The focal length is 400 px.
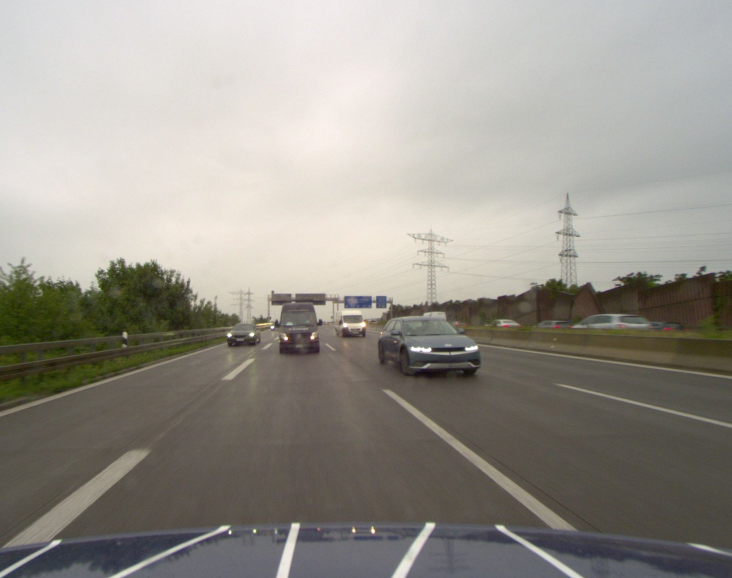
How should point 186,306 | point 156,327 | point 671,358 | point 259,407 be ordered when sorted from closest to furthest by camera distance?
point 259,407, point 671,358, point 156,327, point 186,306

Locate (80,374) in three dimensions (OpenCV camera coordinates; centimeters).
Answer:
(-812, 238, 992)

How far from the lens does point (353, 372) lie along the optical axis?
40.5ft

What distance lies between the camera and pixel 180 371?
41.5ft

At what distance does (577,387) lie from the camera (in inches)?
385

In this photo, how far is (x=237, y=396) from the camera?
8424 millimetres

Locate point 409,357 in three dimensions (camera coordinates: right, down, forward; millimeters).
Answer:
(1195, 2094, 12384)

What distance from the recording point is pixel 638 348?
1392 centimetres

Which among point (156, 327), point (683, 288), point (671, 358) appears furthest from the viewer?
point (683, 288)

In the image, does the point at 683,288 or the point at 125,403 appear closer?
the point at 125,403

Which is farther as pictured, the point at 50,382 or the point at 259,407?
the point at 50,382

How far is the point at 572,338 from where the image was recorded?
1691cm

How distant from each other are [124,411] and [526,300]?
59.5m

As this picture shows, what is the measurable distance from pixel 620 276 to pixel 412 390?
5168cm

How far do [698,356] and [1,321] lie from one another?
2381cm

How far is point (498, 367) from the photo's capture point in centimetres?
1358

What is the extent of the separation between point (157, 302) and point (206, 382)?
834 inches

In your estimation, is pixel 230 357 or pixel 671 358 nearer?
pixel 671 358

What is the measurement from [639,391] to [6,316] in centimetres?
2276

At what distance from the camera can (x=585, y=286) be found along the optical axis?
185ft

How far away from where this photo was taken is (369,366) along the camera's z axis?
14151 millimetres

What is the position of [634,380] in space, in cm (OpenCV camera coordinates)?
(625, 227, 1071)

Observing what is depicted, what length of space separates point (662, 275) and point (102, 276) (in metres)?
58.6
